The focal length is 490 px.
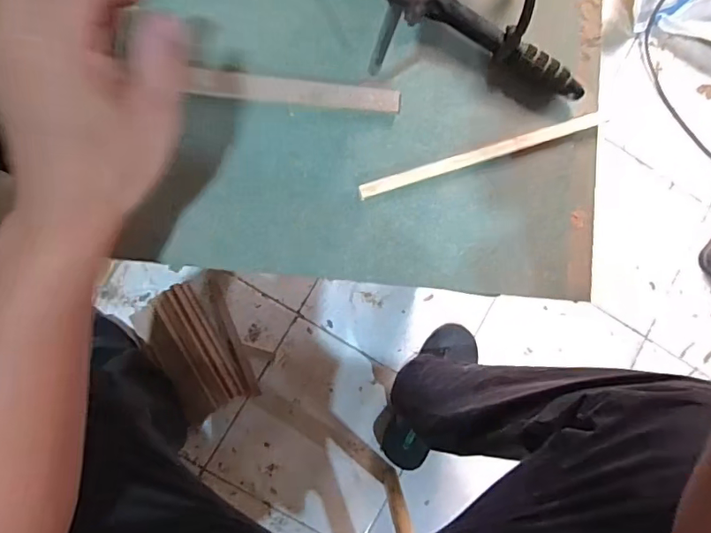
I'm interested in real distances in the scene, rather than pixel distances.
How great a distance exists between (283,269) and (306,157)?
0.263 feet

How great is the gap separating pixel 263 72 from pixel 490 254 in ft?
0.673

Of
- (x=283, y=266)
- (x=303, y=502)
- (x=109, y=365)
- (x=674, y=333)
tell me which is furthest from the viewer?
(x=674, y=333)

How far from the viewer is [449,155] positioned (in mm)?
356

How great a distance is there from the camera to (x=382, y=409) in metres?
0.854

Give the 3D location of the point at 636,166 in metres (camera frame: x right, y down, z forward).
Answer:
(0.558, -0.200, 0.986)

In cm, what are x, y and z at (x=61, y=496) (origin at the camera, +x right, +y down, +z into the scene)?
(-17.6, 13.8, 29.4)

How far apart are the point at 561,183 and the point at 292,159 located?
0.658 feet

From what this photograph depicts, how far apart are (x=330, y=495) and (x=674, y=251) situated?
2.547 ft

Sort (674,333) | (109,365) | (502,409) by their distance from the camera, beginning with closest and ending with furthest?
(502,409), (109,365), (674,333)

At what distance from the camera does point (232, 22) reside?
349 mm

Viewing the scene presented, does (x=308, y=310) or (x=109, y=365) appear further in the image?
(x=308, y=310)

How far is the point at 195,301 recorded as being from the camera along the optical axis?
0.807m

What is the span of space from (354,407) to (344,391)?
0.107 feet

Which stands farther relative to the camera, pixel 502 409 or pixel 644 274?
pixel 644 274

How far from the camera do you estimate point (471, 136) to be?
0.361 metres

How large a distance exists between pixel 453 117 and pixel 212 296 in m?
0.581

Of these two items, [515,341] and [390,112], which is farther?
[515,341]

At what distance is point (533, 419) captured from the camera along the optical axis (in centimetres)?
50.7

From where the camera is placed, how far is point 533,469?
0.443 meters

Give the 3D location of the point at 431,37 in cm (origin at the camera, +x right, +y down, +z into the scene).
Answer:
(5.6, -16.9, 36.4)

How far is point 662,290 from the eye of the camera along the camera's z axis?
94.6 centimetres

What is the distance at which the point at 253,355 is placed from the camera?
0.829 m
